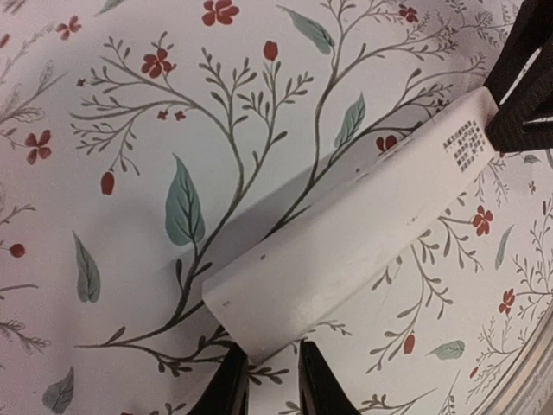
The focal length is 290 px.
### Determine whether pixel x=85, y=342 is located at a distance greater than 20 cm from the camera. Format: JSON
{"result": false}

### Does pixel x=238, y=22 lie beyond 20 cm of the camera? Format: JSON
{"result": false}

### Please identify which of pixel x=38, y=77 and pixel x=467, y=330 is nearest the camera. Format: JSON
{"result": "pixel x=38, y=77"}

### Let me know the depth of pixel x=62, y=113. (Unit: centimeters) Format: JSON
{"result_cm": 9.1}

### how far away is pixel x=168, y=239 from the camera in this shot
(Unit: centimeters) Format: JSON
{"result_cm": 10.0}

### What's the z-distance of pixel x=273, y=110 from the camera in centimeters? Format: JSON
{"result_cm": 11.0}

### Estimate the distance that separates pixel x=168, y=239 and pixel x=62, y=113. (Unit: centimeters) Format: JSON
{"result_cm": 6.6}

